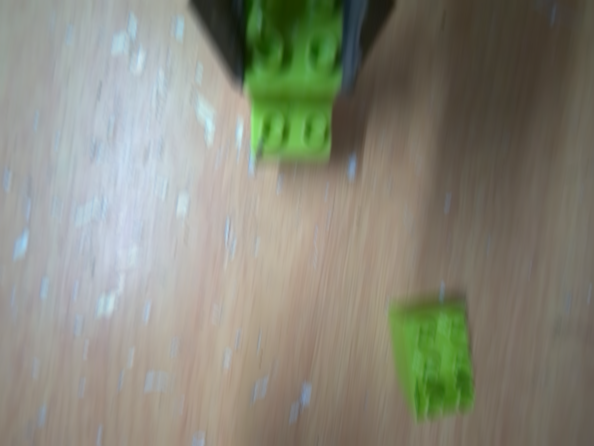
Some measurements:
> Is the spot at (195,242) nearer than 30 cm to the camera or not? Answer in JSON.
{"answer": true}
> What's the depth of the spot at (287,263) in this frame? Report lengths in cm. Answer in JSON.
{"answer_cm": 14.3}
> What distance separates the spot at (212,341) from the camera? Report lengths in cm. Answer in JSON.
{"answer_cm": 14.2}
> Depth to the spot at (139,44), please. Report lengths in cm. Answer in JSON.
{"answer_cm": 13.8}
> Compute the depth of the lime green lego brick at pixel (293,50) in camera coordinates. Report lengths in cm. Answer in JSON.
{"answer_cm": 7.9}
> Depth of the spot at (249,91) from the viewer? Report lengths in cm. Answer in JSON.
{"answer_cm": 8.4}
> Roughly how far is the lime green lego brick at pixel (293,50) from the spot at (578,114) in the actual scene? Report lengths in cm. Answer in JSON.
{"answer_cm": 17.3}
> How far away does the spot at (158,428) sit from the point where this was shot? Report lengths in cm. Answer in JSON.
{"answer_cm": 14.2}
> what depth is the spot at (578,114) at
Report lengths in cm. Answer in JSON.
{"answer_cm": 15.0}
